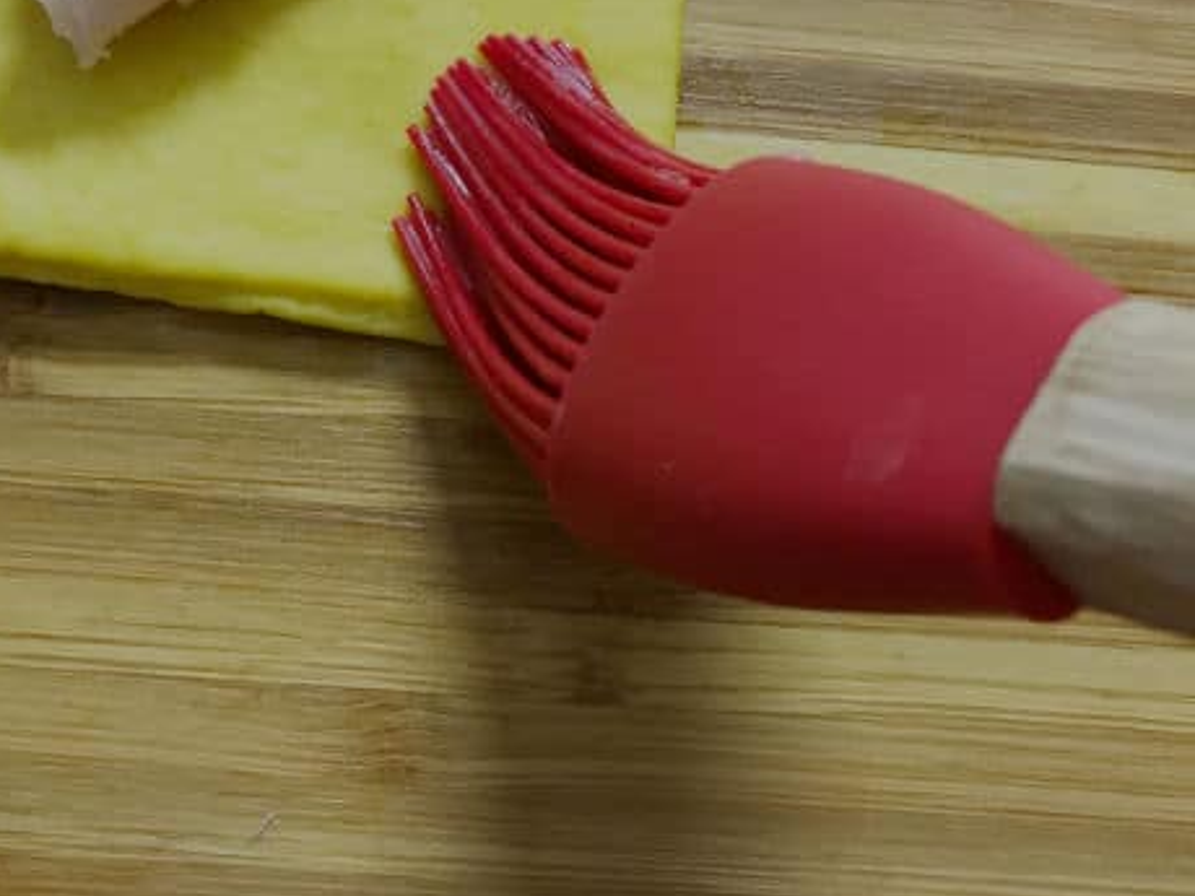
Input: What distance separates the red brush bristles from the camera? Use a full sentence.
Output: The picture puts the red brush bristles at a depth of 32.3 cm.
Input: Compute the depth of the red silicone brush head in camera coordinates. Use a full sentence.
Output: The z-distance from the camera to the red silicone brush head is 29.6 cm.
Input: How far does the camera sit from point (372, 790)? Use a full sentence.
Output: As far as I can tell, point (372, 790) is 32.9 cm from the camera.
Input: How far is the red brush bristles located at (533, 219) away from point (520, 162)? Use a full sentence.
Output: Measured point to point, the red brush bristles located at (533, 219) and point (520, 162) are 0.7 cm apart.
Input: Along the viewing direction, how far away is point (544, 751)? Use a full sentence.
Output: From the lens, point (544, 751) is about 33.1 cm away.
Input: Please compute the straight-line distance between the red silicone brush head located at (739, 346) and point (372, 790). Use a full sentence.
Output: A string stretched from the red silicone brush head located at (739, 346) to point (372, 790) would measure 6.9 cm.
